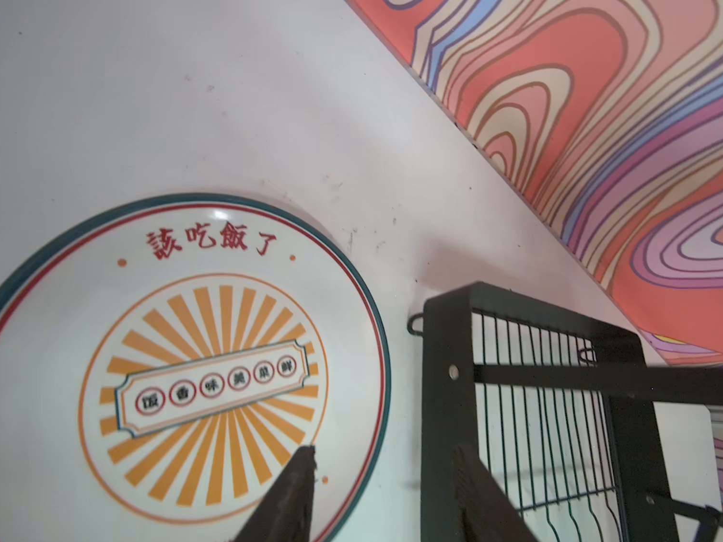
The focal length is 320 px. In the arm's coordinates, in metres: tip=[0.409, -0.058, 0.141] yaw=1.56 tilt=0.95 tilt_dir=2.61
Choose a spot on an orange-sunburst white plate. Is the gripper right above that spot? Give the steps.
Orange-sunburst white plate: pixel (178, 346)
Spot straight below the gripper: (260, 431)
Gap right in the image ≈ -0.050 m
Gap up in the image ≈ 0.043 m
Image right, in the arm's axes = (cos(yaw), sin(yaw)) = (cos(1.56), sin(1.56)) = (0.011, 1.000)
Image up, in the arm's axes = (-sin(yaw), cos(yaw)) = (-1.000, 0.011)
Move = gap right × image right + gap up × image up = -0.050 × (0.011, 1.000) + 0.043 × (-1.000, 0.011) = (-0.044, -0.050) m
Target = tip + move = (0.409, -0.058) + (-0.044, -0.050) = (0.365, -0.108) m
Distance to move = √((-0.044)² + (-0.050)²) = 0.067 m
Lined up (within 0.02 m)? 0.067 ≥ 0.02, so no
